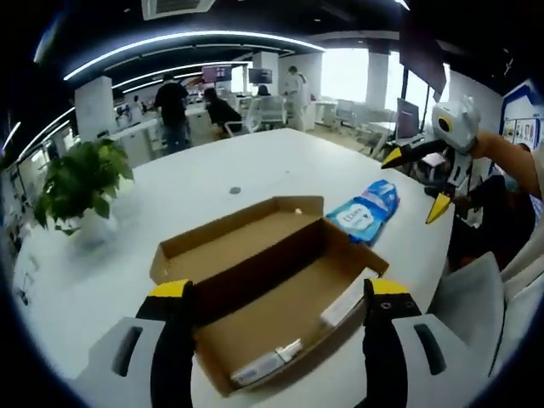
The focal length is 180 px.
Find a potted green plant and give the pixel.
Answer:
[81,183]

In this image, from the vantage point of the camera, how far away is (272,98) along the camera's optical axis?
9.524ft

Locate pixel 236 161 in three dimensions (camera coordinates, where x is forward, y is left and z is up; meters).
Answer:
(0.738, 0.178, 0.172)

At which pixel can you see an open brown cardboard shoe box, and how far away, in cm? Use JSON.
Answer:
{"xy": [272, 289], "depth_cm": 29.4}

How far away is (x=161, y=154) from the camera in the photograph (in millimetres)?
2725

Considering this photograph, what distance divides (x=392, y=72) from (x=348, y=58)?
4.539ft

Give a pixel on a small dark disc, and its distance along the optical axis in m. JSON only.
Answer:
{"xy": [235, 190], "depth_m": 0.557}

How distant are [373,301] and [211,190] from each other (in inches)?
21.80

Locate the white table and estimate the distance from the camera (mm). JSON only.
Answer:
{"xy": [195, 187], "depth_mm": 575}

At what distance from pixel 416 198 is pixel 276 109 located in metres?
3.09

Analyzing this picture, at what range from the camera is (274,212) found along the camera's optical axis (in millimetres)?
451

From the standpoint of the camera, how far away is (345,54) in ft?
11.76

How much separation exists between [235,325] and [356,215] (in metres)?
0.35

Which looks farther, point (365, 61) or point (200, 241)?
point (365, 61)

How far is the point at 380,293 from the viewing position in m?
0.09

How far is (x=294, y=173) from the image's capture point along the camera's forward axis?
0.65 metres

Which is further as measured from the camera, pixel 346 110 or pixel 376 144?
pixel 346 110

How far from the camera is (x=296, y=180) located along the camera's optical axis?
0.61 meters

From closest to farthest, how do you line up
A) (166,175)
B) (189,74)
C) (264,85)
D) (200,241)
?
1. (200,241)
2. (166,175)
3. (264,85)
4. (189,74)

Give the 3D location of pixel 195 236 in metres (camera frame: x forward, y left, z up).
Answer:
(0.344, 0.175, -0.072)

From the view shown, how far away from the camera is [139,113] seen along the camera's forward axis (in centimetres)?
337.4
